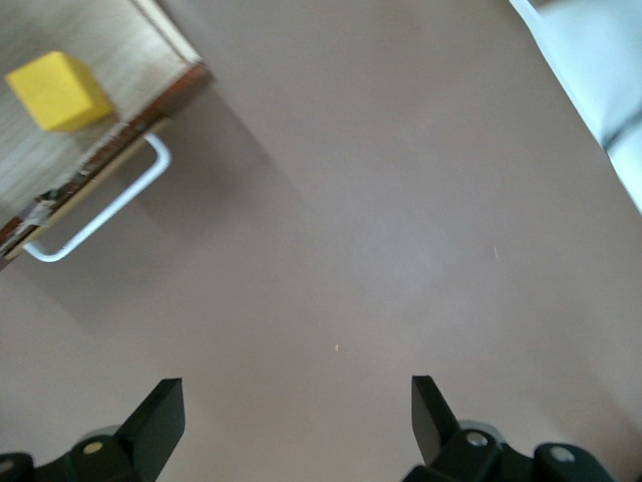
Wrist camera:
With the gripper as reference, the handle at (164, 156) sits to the left.
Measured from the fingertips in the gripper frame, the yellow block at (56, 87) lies 22 cm left, 17 cm up and 19 cm forward.
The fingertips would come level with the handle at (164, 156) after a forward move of 23 cm.
